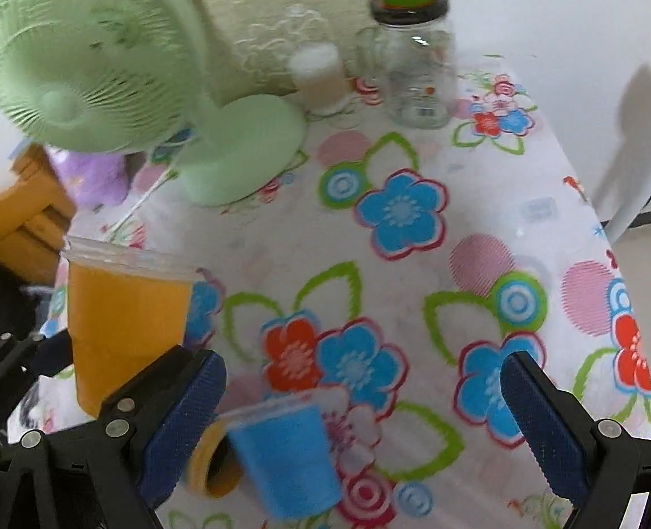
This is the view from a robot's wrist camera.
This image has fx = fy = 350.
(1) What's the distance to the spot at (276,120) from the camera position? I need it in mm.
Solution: 384 millimetres
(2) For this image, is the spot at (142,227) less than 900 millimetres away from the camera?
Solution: Yes
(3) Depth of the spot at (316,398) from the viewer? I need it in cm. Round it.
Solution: 26 centimetres
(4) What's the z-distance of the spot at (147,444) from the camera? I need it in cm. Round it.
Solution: 7 centimetres
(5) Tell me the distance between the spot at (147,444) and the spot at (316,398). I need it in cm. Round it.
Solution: 20 centimetres
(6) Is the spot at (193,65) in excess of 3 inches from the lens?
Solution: Yes
